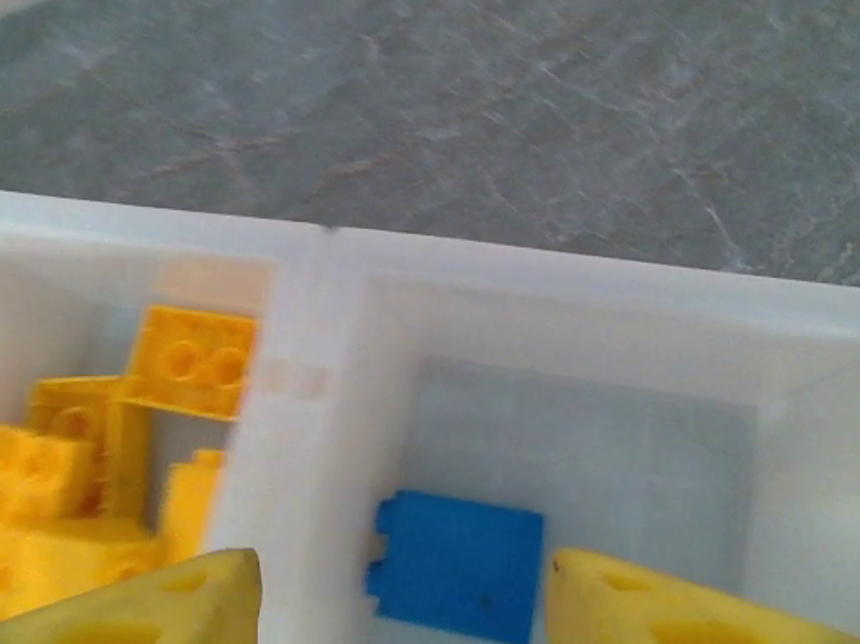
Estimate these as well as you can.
- fingertip distance (the blue lego at x=455, y=568): 0.078 metres
